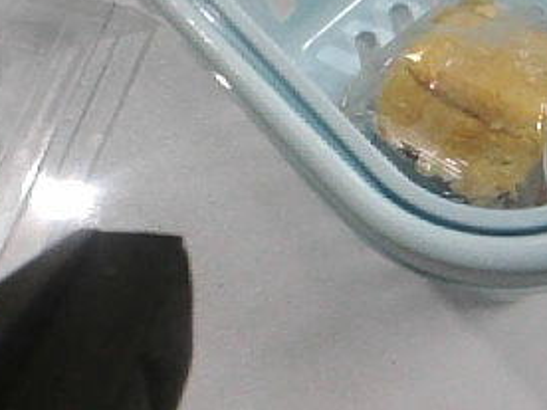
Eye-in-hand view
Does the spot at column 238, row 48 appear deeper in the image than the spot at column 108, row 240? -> Yes.
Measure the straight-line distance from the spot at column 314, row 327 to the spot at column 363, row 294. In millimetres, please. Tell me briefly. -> Looks like 25 mm.
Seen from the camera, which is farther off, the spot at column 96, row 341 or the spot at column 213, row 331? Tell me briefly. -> That would be the spot at column 213, row 331.
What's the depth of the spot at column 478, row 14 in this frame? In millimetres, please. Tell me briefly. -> The camera is 395 mm from the spot at column 478, row 14.
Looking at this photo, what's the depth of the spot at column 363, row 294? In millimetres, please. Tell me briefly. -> Depth: 425 mm.
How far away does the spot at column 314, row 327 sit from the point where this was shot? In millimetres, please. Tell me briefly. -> Roughly 425 mm.
